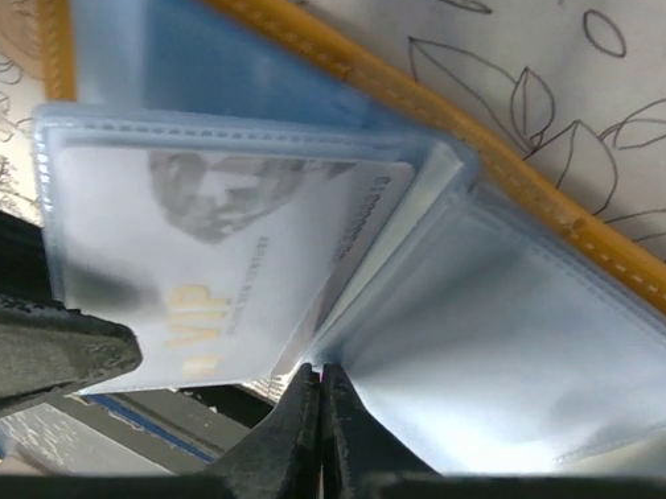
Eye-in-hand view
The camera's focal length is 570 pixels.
Figure out the distance from the fingertips to the white credit card seen at (216, 239). Give it in metres. Number only. Answer: 0.062
Figure out the distance from the fingertips to the card holder seen at (189, 46). Give it in metres. Number only. Answer: 0.085
